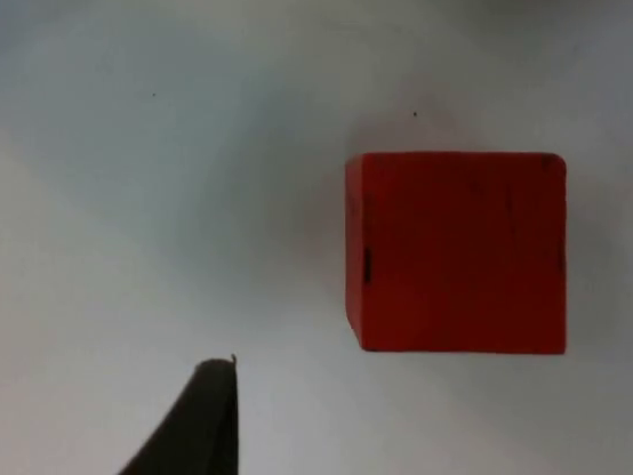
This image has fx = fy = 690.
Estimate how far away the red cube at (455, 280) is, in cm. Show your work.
Physical span: about 4.9 cm
Endpoints: (455, 350), (456, 152)
Span in pixels = sqrt((456 - 455)^2 + (350 - 152)^2) = 198 px
Depth = focal length * physical span / span in pixels = 690 * 4.9 / 198 = 17.1 cm
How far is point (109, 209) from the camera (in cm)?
22.1
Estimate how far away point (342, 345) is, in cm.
21.9
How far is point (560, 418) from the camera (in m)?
0.218
